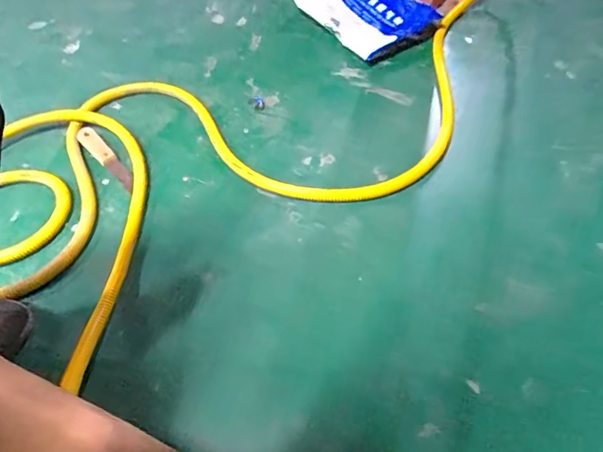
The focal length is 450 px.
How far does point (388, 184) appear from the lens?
0.658m

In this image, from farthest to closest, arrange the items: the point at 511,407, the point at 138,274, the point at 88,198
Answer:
the point at 88,198, the point at 138,274, the point at 511,407

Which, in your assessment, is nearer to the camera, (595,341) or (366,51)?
(595,341)

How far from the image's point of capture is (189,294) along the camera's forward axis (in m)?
0.578

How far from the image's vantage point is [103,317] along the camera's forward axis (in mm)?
552

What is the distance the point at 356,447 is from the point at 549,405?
0.206 metres

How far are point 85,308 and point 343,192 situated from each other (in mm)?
387

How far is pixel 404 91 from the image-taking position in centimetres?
80.5

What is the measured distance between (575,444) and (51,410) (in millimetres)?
473

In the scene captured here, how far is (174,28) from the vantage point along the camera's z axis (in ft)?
3.392

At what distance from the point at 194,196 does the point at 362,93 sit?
0.368 m

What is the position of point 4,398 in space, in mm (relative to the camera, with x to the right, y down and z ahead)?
(-170, 99, 252)

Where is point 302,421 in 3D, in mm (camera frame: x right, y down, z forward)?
(1, 212, 485)

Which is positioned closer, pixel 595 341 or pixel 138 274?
pixel 595 341

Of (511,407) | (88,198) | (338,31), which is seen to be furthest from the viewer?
(338,31)

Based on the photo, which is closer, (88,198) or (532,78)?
(88,198)

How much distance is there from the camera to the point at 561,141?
2.415ft

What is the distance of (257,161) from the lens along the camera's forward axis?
29.19 inches

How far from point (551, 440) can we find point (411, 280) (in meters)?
0.223

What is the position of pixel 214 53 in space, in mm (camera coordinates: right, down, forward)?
(-185, -362, 945)

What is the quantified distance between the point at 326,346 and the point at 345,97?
19.20 inches

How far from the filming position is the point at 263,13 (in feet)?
3.398

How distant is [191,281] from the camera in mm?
587
